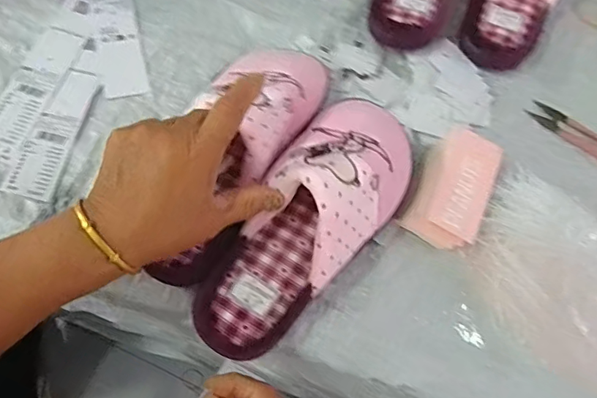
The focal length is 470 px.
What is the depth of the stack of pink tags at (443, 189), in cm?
41.8
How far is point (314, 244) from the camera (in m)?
0.331
